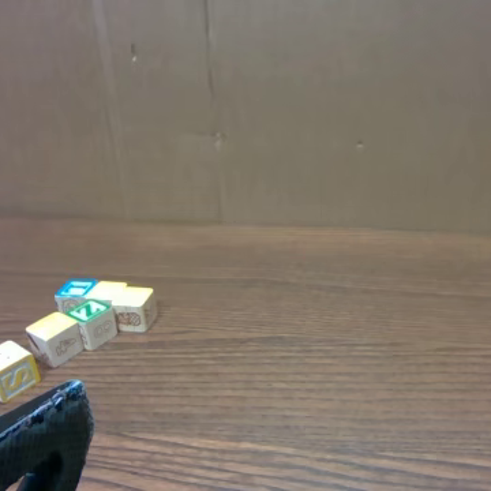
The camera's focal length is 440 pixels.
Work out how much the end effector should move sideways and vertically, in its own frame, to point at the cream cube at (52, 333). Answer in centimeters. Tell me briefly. You'd move 20.8 cm left and 14.8 cm down.
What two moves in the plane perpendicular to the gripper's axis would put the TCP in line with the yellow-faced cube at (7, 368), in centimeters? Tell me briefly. Move the gripper 22.2 cm left and 15.1 cm down.
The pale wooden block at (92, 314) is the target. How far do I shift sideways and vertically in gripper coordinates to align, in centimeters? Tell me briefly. The gripper should go 18.7 cm left and 14.8 cm down.
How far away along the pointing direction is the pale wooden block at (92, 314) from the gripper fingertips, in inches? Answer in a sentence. Ignoring sideways offset, the pale wooden block at (92, 314) is ahead of the fingertips along the gripper's axis by 10.1 in.
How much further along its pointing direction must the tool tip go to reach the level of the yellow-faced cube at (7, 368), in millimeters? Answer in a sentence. Ignoring sideways offset, the yellow-faced cube at (7, 368) is ahead of the fingertips along the gripper's axis by 187 mm.
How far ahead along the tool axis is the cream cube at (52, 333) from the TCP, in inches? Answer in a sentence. The gripper's remaining advance to be level with the cream cube at (52, 333) is 8.9 in.
